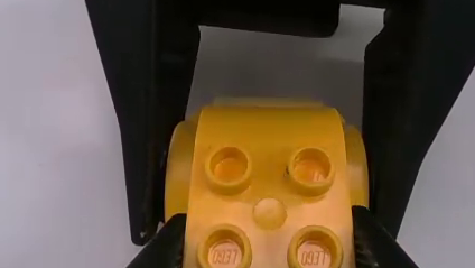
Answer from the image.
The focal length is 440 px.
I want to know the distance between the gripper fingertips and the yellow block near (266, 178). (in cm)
1.5 centimetres.
